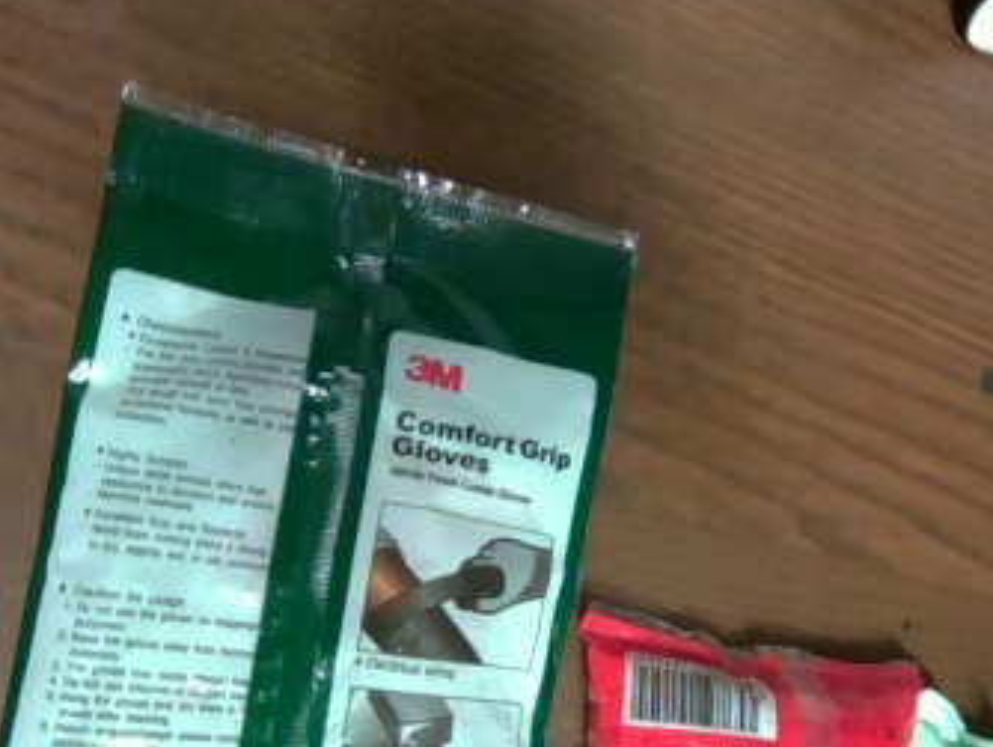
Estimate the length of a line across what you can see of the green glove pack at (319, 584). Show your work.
Actual size ≈ 13.2 cm
Endpoints: (42, 532), (562, 631)
Size in the image = √((562 - 42)² + (631 - 532)²) = 529 px
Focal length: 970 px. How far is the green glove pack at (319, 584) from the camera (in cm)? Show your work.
Depth = focal length · actual size / size in the image = 970 · 13.2 / 529 = 24.2 cm
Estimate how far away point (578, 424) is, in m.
0.278
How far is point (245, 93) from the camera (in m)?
0.264
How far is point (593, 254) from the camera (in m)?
0.285
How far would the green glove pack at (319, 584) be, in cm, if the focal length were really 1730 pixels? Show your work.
Depth = focal length · actual size / size in the image = 1730 · 13.2 / 529 = 43.2 cm
